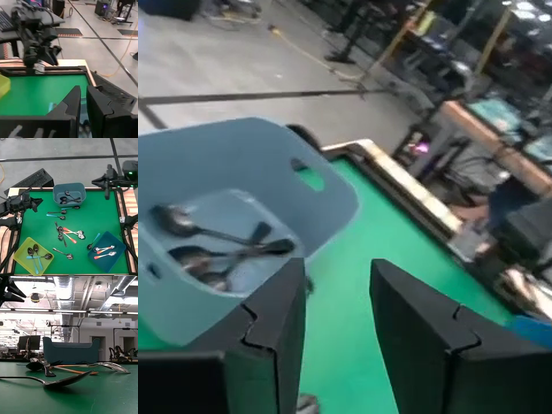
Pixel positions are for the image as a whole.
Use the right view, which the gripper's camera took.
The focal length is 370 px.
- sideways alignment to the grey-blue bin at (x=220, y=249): 11.1 cm left
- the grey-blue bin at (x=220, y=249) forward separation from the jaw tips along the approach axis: 30.5 cm
